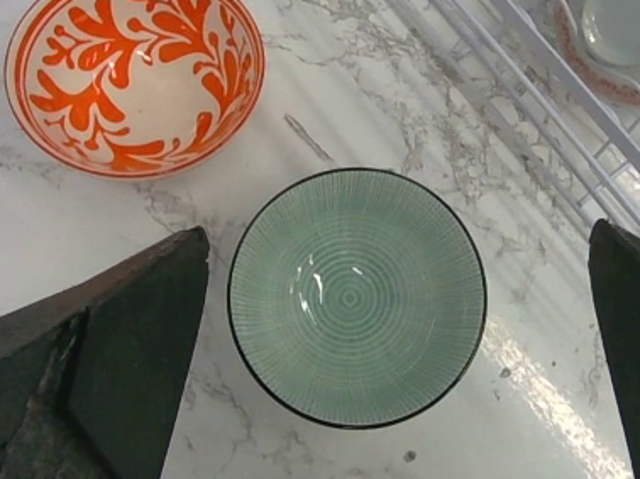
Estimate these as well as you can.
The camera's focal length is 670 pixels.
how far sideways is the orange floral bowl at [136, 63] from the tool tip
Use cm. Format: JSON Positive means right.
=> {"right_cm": -14.0}
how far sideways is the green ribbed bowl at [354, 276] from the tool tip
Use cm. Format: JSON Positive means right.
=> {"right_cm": -2.3}
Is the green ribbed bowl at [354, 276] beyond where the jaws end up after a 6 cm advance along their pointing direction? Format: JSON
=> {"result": true}
